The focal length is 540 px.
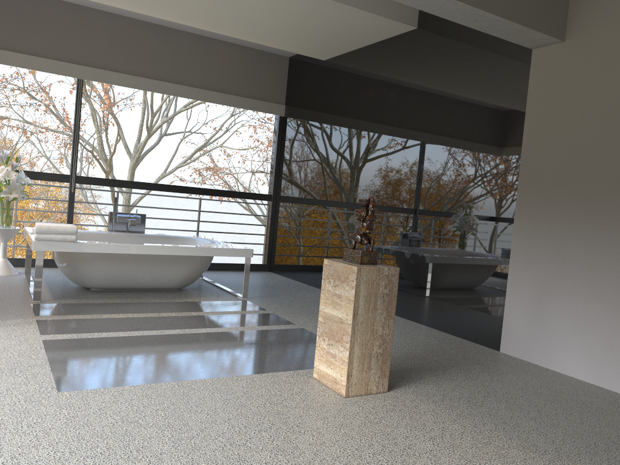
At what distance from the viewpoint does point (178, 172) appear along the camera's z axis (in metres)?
8.53

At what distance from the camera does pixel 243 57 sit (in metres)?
7.10

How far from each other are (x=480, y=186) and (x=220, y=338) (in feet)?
7.86

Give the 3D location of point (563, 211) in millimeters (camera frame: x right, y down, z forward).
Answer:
(1770, -108, 3750)

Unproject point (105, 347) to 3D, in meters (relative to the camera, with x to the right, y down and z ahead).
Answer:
(-1.27, 0.75, 3.33)

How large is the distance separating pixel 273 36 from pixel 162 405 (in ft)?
14.6

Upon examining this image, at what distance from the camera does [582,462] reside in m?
2.31

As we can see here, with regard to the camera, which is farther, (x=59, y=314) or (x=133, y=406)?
(x=59, y=314)

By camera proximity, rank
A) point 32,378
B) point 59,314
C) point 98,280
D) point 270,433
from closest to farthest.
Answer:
point 270,433 < point 32,378 < point 59,314 < point 98,280

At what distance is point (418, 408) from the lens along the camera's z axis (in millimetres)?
2767

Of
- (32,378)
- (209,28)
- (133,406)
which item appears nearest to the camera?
(133,406)

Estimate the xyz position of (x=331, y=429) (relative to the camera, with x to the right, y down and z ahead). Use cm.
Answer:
(10, 91, 241)

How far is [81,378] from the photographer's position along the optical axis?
109 inches

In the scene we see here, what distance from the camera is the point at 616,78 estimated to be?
3484mm

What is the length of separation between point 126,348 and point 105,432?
3.97ft

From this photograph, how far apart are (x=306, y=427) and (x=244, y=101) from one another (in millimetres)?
5454

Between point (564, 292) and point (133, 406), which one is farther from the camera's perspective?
point (564, 292)

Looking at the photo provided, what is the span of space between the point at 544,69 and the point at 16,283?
16.2ft

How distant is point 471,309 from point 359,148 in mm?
2261

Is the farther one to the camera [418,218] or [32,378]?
[418,218]

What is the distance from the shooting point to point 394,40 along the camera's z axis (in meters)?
5.47

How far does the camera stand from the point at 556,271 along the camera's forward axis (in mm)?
3775

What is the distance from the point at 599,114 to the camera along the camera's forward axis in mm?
3571
